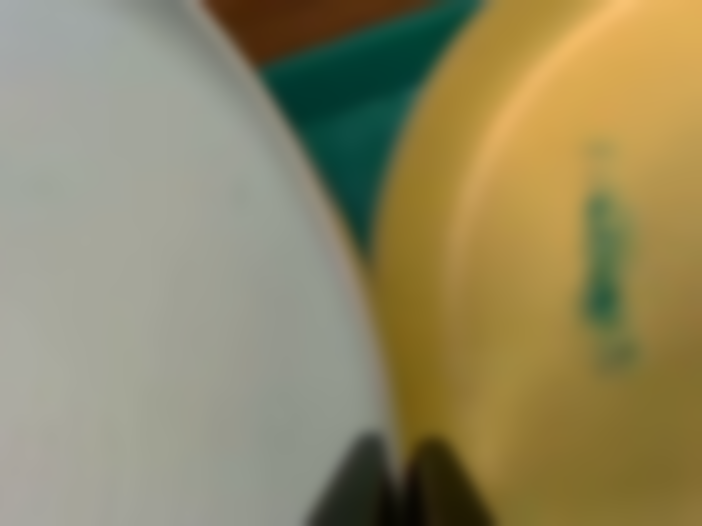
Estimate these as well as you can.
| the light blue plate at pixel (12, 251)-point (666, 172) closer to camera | light blue plate at pixel (12, 251) |
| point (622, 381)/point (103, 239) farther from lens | point (622, 381) |
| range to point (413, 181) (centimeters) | 18.4 |
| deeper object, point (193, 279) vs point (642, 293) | point (642, 293) |
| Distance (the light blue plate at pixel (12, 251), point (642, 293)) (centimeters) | 13.1 |
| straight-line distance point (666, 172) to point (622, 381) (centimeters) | 5.0 |
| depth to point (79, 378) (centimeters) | 13.0 |
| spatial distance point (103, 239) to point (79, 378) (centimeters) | 2.4 |
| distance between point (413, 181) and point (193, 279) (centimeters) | 8.0 |
